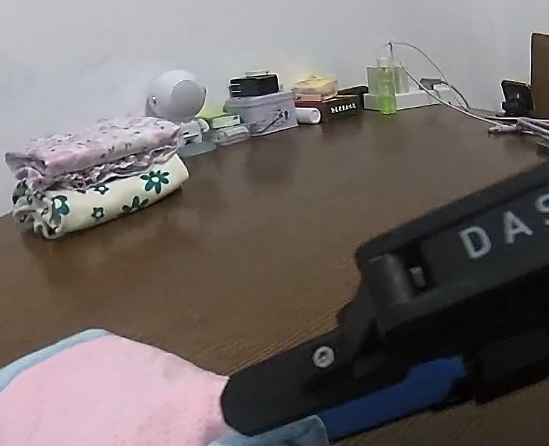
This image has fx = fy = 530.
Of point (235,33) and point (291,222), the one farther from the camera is point (235,33).
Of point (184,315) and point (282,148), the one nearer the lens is point (184,315).
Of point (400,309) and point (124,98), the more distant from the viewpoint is point (124,98).
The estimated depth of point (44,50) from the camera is 668 millimeters.
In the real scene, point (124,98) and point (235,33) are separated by 246 millimeters, point to point.
